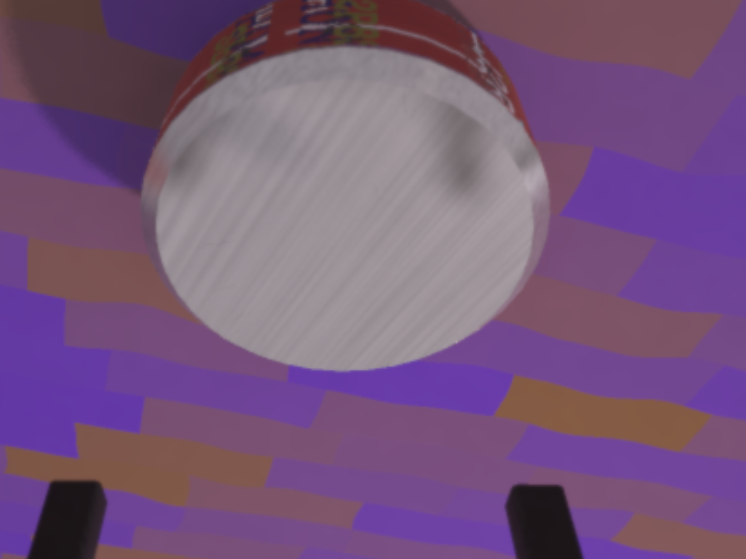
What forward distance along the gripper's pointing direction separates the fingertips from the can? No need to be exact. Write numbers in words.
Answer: five centimetres
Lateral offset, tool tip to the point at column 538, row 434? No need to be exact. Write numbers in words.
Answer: right eight centimetres
